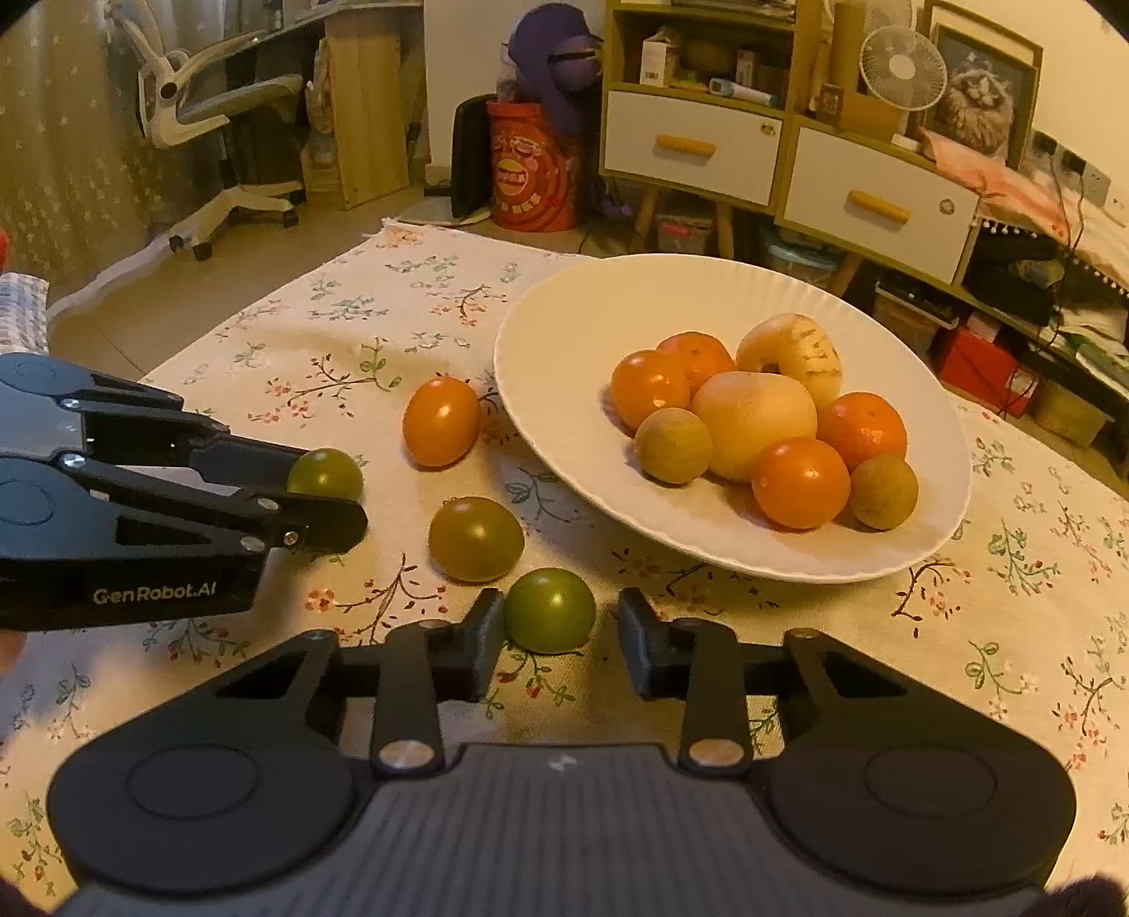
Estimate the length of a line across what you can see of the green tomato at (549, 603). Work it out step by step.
True size ≈ 2.6 cm
Edges: (549, 568), (549, 654)
Apparent size = 654 − 568 = 86 px
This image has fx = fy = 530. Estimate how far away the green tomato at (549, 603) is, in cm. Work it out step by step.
Depth = focal length × true size / apparent size = 530 × 2.6 / 86 = 16.0 cm
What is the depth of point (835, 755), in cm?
4.8
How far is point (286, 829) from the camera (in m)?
0.037
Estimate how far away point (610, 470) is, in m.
0.173
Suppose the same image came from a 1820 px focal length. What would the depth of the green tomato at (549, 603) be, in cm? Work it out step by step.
Depth = focal length × true size / apparent size = 1820 × 2.6 / 86 = 55.0 cm
